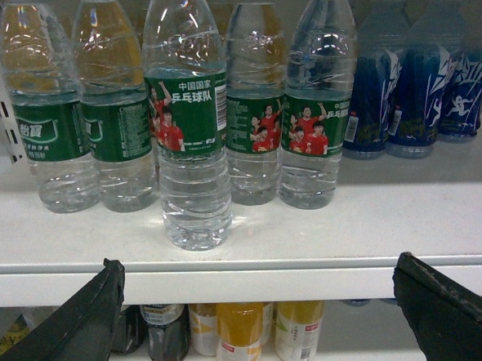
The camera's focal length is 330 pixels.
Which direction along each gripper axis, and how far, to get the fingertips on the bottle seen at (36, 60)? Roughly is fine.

The gripper should go 18 cm to the left, 3 cm up and 22 cm forward.

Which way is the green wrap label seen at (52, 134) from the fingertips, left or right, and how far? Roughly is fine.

Maybe 18 cm to the left.

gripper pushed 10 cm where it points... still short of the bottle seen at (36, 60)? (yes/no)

yes

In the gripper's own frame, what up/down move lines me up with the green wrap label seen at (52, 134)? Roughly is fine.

It's 3 cm down in the gripper's frame.

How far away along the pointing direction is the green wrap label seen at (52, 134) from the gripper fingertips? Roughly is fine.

21 cm.

